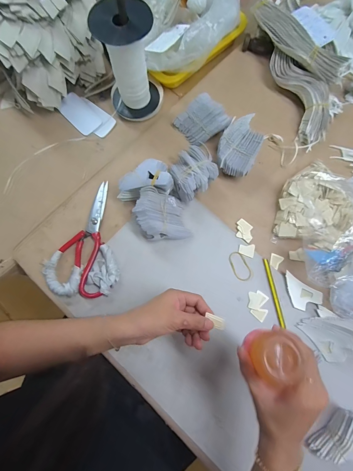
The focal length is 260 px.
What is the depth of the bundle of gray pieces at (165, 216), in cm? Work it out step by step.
Edge pixels: (141, 189), (191, 234)
Actual size ~ 12.1 cm
Size in pixels = sqrt((191 - 141)**2 + (234 - 189)**2) = 67 px
Depth = focal length * actual size / size in pixels = 260 * 12.1 / 67 = 47.0 cm
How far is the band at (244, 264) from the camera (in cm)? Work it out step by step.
Edge pixels: (232, 252), (247, 281)
Actual size ~ 5.9 cm
Size in pixels = sqrt((247 - 232)**2 + (281 - 252)**2) = 33 px
Depth = focal length * actual size / size in pixels = 260 * 5.9 / 33 = 46.5 cm
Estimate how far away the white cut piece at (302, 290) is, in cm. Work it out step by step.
Edge pixels: (285, 277), (322, 301)
Actual size ~ 7.8 cm
Size in pixels = sqrt((322 - 285)**2 + (301 - 277)**2) = 44 px
Depth = focal length * actual size / size in pixels = 260 * 7.8 / 44 = 46.1 cm
